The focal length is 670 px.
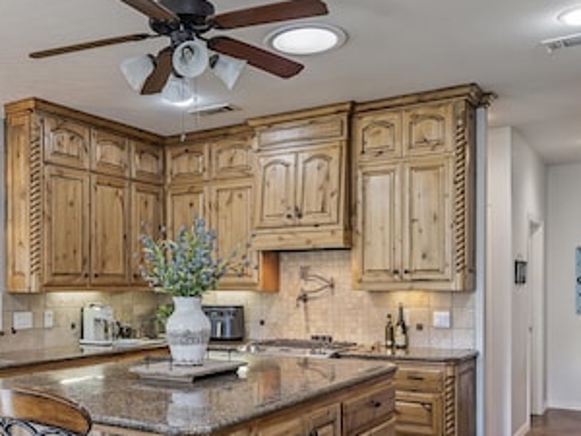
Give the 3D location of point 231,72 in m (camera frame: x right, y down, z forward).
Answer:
(-0.25, -0.58, 2.79)

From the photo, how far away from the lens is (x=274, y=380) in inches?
103

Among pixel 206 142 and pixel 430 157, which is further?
pixel 206 142

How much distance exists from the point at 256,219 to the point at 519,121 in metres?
2.23

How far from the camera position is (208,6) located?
8.39ft

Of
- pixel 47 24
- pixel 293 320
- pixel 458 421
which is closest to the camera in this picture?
pixel 47 24

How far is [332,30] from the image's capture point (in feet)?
11.5

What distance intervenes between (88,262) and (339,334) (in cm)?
205

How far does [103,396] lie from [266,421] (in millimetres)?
572

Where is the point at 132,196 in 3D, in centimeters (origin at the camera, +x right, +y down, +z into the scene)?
(-130, -18, 548)

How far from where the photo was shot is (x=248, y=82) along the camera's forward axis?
4.41 meters

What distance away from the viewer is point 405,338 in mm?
5138

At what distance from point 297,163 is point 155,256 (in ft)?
8.75

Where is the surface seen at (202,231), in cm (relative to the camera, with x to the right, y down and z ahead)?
(-34, 5, 260)

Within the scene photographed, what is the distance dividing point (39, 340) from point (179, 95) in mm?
2760

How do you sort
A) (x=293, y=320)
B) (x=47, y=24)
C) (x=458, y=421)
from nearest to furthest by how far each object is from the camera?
(x=47, y=24)
(x=458, y=421)
(x=293, y=320)

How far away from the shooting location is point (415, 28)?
143 inches

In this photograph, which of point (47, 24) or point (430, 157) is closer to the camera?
point (47, 24)

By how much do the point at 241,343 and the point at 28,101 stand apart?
8.21 ft

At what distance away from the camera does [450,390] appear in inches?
176

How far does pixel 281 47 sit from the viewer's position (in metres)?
3.65

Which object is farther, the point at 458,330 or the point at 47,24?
the point at 458,330

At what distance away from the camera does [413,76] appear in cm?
445
